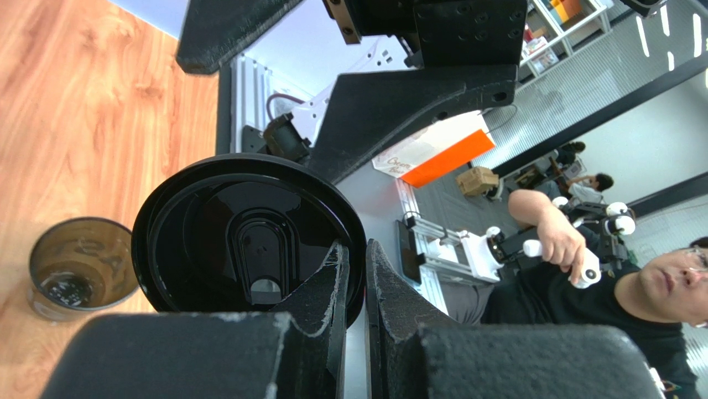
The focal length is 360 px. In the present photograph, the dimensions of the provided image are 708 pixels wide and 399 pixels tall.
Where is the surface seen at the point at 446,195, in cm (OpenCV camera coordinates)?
(87.1, -7.1, 359.9)

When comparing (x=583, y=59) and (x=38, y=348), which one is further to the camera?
(x=583, y=59)

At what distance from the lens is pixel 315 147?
19.4 cm

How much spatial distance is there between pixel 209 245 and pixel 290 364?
0.128 m

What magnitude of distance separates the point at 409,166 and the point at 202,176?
916 millimetres

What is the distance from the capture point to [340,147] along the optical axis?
0.190m

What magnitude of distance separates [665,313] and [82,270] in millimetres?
1116

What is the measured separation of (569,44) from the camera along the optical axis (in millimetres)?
4036

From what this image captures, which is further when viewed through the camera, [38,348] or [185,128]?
[185,128]

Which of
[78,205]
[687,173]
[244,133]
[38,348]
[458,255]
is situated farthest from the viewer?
[687,173]

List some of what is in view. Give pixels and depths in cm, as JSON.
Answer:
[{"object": "black lid", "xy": [249, 241], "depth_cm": 14.8}]

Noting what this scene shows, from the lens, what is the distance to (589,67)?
159.25 inches

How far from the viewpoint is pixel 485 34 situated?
0.562 feet

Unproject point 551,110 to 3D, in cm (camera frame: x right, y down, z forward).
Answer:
(230.6, -110.4, 427.0)

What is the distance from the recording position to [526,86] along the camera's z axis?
14.495 feet

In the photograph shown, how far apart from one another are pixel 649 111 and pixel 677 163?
616 mm

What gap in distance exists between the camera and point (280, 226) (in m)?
0.145

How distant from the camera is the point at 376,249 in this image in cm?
12.6
